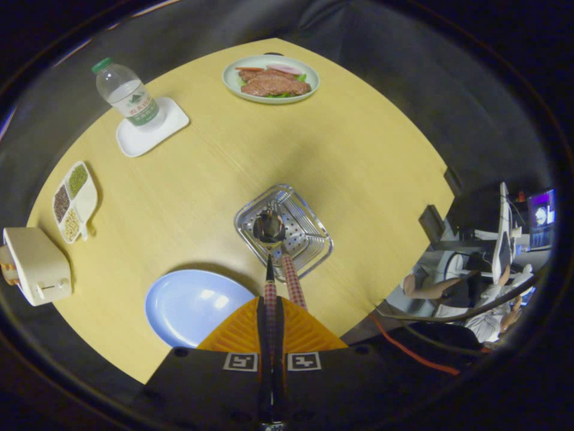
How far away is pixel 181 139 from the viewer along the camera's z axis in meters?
0.28

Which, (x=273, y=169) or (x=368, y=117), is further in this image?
(x=368, y=117)

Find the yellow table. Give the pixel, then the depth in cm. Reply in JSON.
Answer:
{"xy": [364, 161], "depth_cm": 33.2}

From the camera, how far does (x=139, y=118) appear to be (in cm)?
21.0

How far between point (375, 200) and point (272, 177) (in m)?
0.19

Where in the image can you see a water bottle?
(127, 94)

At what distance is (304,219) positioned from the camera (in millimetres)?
291

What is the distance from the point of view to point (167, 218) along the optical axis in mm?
264

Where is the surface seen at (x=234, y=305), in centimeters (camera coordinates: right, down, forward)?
(-7.9, 15.9, 26.5)

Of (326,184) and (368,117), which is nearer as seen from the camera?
(326,184)

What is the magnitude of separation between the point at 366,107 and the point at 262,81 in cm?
23.7

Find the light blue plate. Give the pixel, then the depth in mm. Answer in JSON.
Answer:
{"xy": [188, 305], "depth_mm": 249}

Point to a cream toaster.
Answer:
[35, 266]

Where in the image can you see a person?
[478, 299]

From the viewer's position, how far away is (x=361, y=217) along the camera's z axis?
317 millimetres

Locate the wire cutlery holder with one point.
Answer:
(313,242)

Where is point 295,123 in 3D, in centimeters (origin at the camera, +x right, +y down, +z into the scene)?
(1.8, -19.2, 32.1)

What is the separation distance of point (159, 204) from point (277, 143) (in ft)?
0.73

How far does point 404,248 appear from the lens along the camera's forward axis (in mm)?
328

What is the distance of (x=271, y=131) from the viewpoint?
1.022 ft

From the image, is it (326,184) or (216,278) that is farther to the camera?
(326,184)

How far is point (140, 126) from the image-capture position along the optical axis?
0.763ft

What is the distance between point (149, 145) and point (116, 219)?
0.528ft
